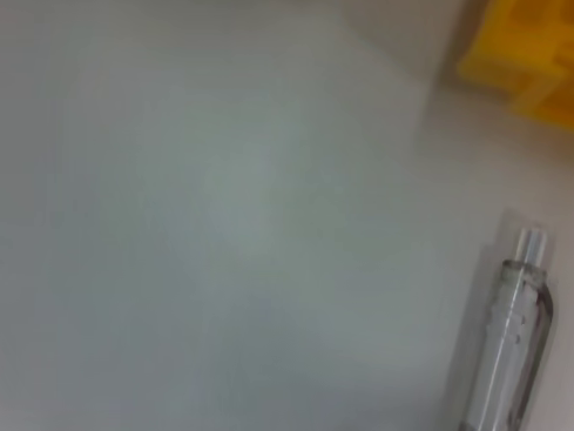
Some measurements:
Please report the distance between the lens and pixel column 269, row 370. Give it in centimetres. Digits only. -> 19.0
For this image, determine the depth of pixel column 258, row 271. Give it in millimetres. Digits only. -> 191
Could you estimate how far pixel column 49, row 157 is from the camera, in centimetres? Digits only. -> 19.3
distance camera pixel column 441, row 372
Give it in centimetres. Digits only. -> 19.0
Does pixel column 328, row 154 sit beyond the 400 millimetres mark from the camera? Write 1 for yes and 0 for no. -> 0
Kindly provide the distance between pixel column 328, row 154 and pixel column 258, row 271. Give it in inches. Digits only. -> 1.4
